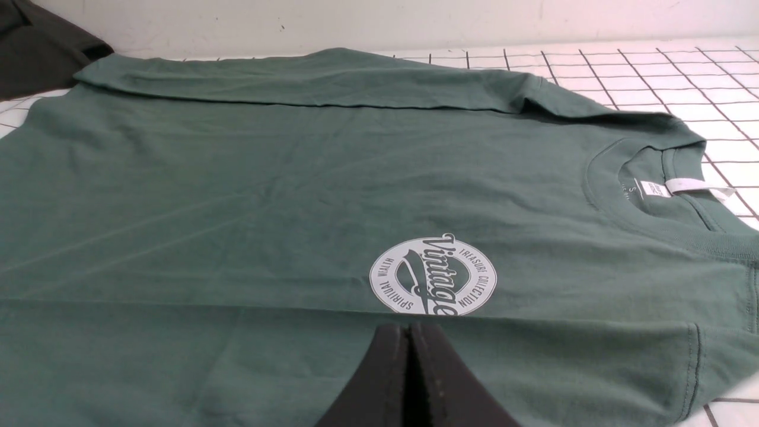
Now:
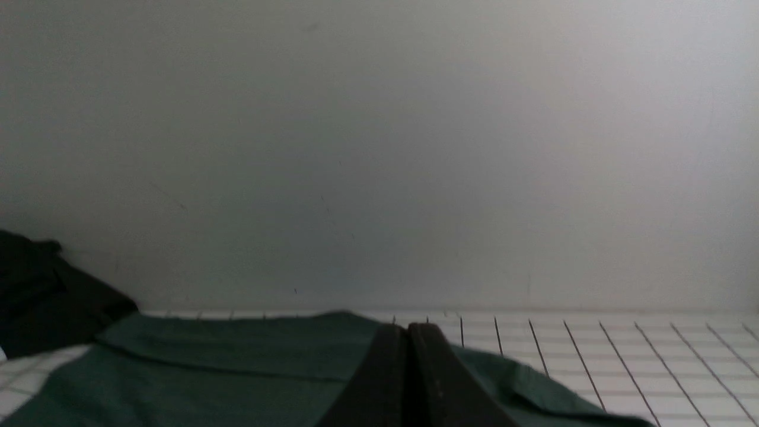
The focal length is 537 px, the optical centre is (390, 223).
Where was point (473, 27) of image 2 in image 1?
out of view
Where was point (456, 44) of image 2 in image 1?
out of view
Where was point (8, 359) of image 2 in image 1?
out of view
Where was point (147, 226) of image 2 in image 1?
out of view
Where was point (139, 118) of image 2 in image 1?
out of view
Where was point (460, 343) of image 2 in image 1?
[466, 69]
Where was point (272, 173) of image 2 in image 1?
out of view
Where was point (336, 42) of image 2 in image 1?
out of view
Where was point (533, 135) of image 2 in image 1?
out of view
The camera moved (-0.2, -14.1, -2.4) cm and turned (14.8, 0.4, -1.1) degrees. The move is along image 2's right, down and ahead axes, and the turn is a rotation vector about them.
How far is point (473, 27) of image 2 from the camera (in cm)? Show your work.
Same point in image 1: out of view, so can't triangulate
Depth ≈ 51.4 cm
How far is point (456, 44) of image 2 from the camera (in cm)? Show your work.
Same point in image 1: out of view, so can't triangulate
Depth ≈ 52.1 cm
